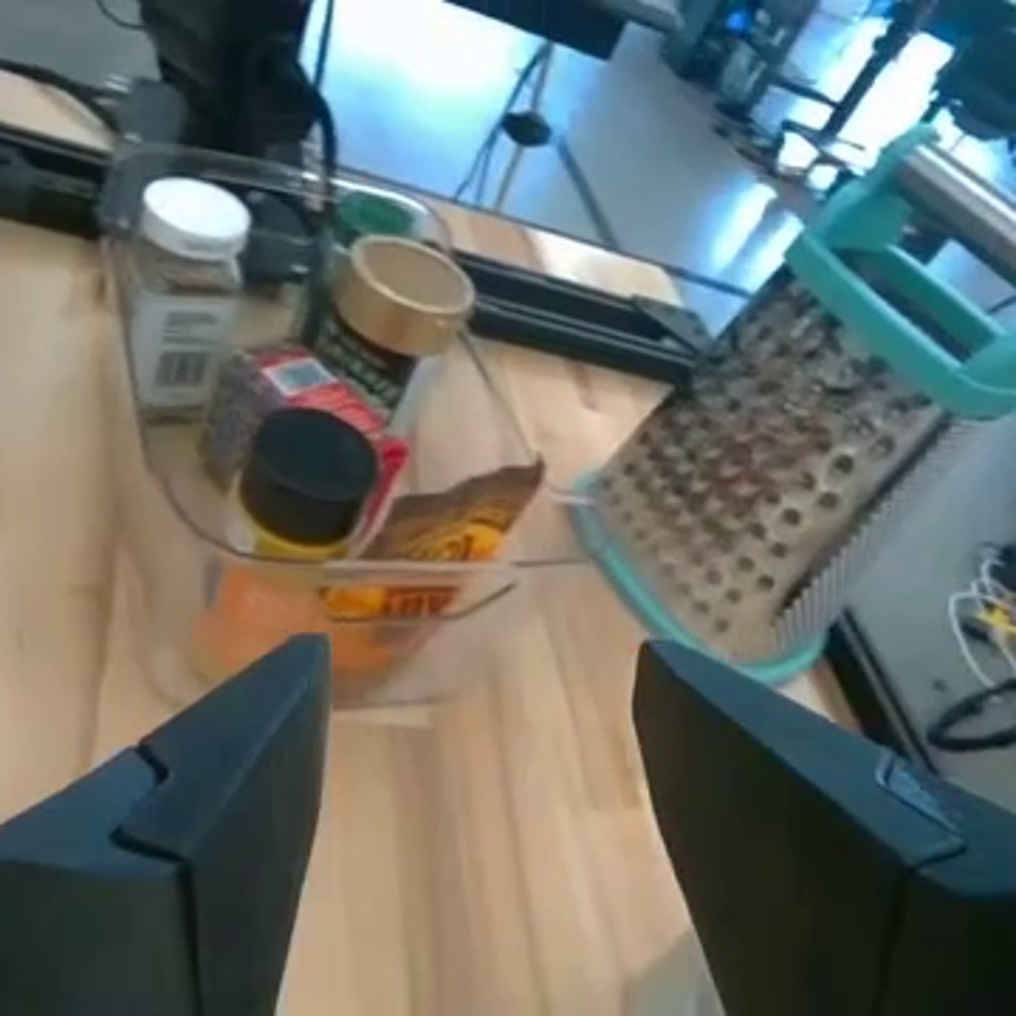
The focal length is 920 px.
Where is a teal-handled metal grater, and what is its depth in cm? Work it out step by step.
Pixel: (766, 478)
Edge pixels: (650, 630), (1012, 201)
Apparent size = √((1012 − 650)² + (630 − 201)²) = 561 px
Physical size ≈ 24.8 cm
Depth = focal length × physical size ÷ apparent size = 920 × 24.8 ÷ 561 = 40.7 cm
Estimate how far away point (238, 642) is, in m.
0.339
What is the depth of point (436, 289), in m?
0.411
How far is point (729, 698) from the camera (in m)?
0.086
